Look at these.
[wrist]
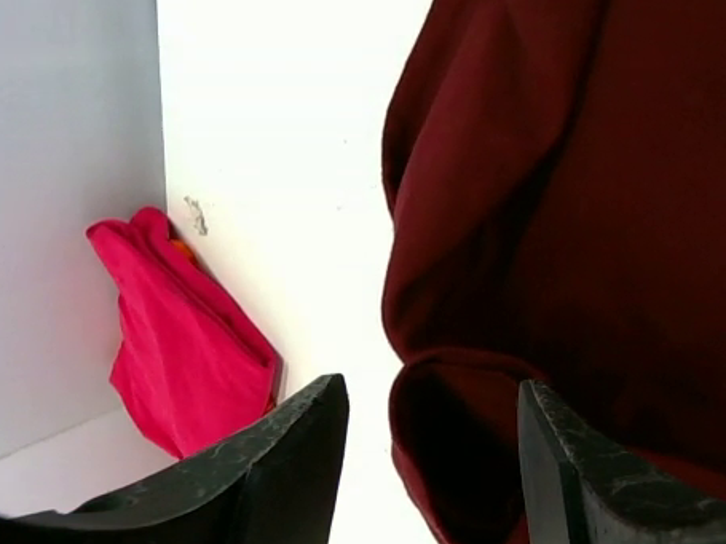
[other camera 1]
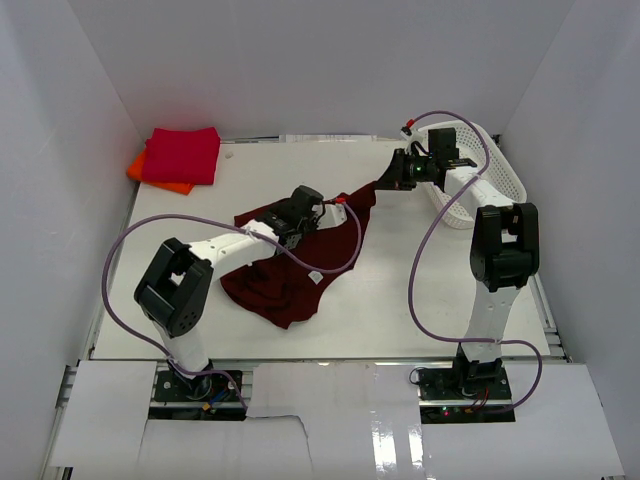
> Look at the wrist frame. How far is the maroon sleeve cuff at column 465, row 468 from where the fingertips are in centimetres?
6.9 cm.
